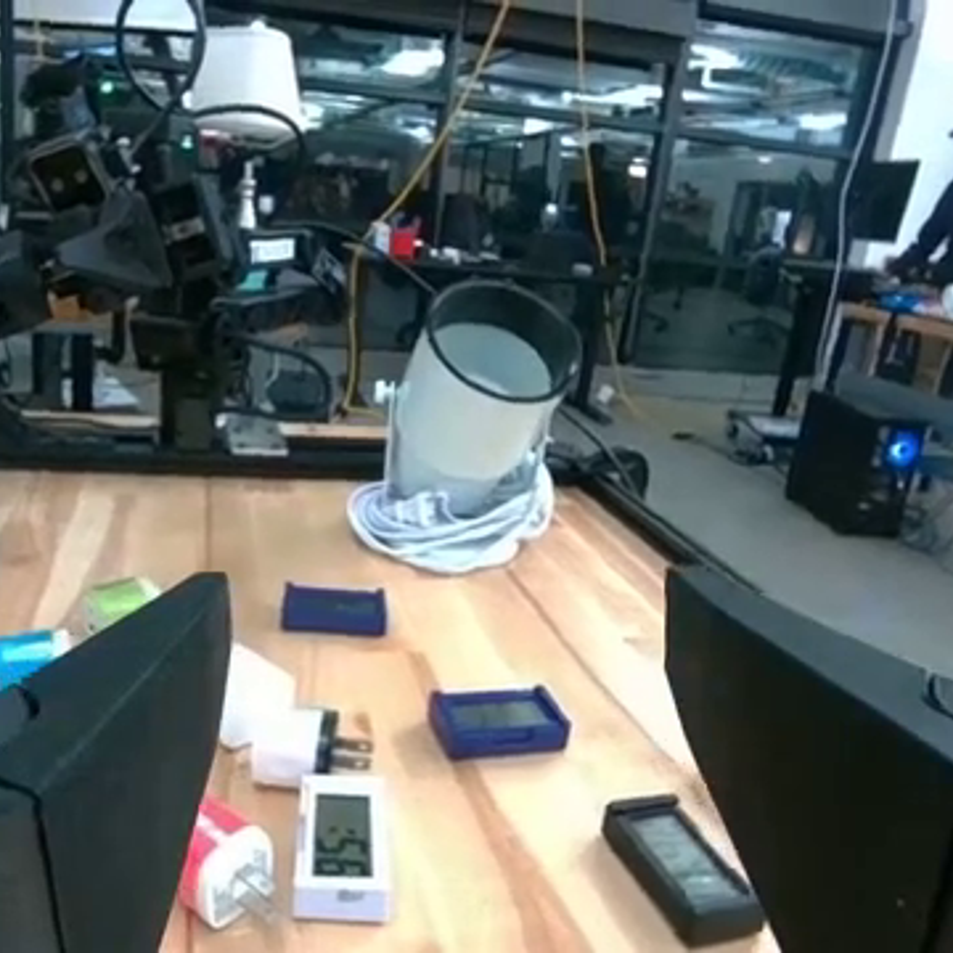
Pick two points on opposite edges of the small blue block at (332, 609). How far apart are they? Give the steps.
Real size ≈ 6.1 cm
Endpoints: (281, 606), (384, 614)
Size in pixels = √((384 − 281)² + (614 − 606)²) = 103 px
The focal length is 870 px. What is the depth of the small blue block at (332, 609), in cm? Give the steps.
Distance = focal length × real size ÷ size in pixels = 870 × 6.1 ÷ 103 = 51.5 cm
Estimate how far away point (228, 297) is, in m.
0.717
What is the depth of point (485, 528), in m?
0.616
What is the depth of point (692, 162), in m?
4.576
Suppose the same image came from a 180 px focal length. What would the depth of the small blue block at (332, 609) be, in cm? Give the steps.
Distance = focal length × real size ÷ size in pixels = 180 × 6.1 ÷ 103 = 10.7 cm
